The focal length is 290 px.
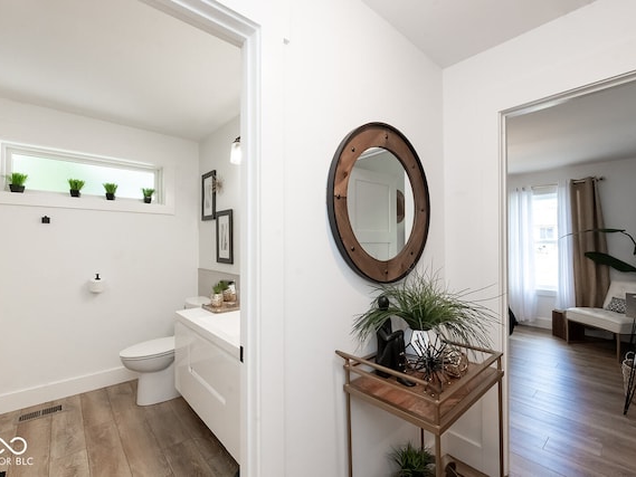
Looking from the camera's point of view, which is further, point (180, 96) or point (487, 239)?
point (180, 96)

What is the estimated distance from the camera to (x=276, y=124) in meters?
1.01

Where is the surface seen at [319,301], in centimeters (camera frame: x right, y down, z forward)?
(1, 24, 114)

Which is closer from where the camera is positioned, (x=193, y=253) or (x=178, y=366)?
(x=178, y=366)

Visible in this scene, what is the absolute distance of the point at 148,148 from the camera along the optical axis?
2958 millimetres

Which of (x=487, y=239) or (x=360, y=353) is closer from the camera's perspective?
(x=360, y=353)

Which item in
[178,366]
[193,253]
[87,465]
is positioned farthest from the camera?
[193,253]

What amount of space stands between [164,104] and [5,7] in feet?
3.33

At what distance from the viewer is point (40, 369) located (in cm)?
243

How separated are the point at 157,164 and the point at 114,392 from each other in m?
2.12

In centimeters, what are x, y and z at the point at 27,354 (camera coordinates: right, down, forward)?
(-230, 92, 238)

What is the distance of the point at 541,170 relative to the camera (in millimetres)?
4277

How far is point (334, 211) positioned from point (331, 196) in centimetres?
6

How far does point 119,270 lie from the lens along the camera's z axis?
2.78 metres

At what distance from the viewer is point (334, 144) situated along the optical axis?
1.21 m

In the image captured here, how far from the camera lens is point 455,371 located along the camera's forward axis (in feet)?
3.84

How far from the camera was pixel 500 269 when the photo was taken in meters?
1.58

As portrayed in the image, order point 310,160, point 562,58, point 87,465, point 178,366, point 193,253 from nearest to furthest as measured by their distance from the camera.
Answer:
1. point 310,160
2. point 562,58
3. point 87,465
4. point 178,366
5. point 193,253

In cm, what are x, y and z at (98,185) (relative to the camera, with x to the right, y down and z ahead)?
(-203, -49, 278)

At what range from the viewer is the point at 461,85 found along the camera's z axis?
5.76 ft

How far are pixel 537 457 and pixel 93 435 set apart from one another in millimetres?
2783

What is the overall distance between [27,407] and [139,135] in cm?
244

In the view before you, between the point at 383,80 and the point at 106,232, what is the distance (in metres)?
2.69
